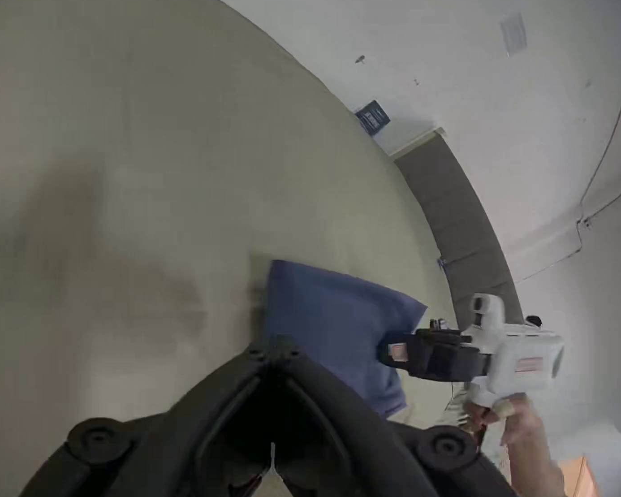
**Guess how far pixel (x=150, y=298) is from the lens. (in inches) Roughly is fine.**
The camera is 5 in from pixel (x=150, y=298).

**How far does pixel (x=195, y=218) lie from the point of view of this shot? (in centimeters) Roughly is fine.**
It's roughly 18 cm from the lens.

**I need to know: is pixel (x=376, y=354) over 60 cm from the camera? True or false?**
False.

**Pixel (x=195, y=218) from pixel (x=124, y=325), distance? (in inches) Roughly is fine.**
Approximately 4 in.

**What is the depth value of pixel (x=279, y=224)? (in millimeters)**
About 265 mm.

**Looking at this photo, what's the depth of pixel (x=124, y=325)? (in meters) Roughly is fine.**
Around 0.11 m.

